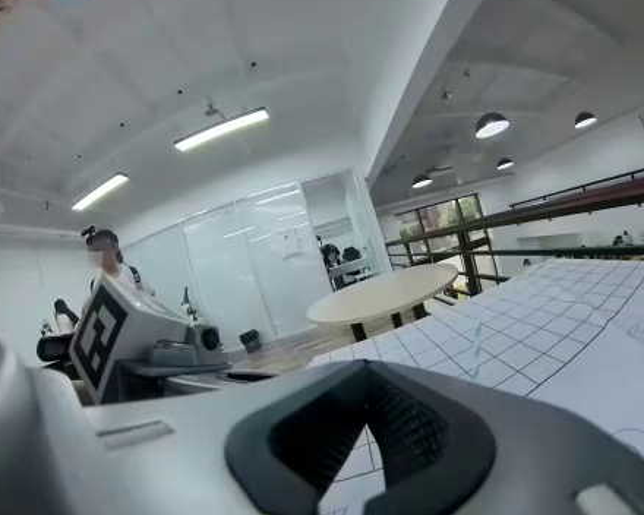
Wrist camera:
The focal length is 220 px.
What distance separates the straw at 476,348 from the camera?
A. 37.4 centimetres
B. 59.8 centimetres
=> A
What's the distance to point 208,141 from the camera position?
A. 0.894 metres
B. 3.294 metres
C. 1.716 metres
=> B
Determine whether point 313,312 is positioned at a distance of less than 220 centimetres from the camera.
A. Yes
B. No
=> A
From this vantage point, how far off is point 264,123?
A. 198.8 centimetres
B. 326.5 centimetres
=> B
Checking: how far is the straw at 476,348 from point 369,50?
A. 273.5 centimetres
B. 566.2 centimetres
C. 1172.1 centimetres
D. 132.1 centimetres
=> A
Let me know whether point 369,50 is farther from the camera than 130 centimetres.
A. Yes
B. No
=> A
